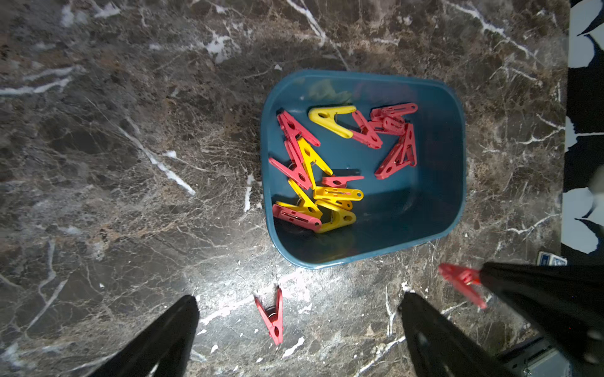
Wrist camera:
Prompt: Would moving the gripper 500 millimetres in its pointing direction leave it still before the teal storage box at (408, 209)? True or false?
Response: False

Prompt: How far left or right should I steer the arm to line up with the teal storage box?
Response: 158 millimetres to the right

